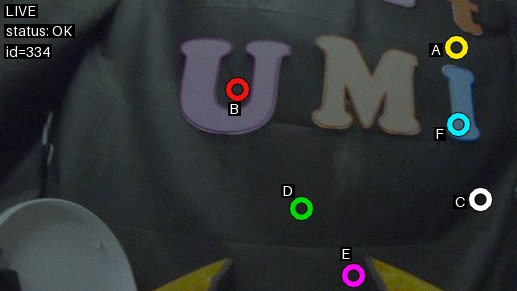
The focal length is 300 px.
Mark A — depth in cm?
Around 85.9 centimetres.
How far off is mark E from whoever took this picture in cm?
Around 67.5 centimetres.
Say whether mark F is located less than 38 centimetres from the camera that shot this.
No.
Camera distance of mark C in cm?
Around 75.5 centimetres.
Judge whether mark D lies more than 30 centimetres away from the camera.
Yes.
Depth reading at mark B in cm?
Around 76.7 centimetres.
